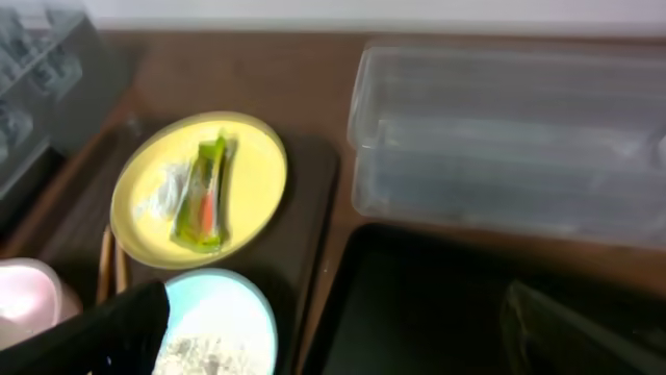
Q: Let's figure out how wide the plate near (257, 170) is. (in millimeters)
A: Roughly 193 millimeters
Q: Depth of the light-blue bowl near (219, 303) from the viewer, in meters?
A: Roughly 0.275 meters
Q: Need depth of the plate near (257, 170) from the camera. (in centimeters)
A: Roughly 37.8 centimeters
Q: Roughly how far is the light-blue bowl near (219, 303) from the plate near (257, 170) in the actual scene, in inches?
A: Roughly 6.1 inches
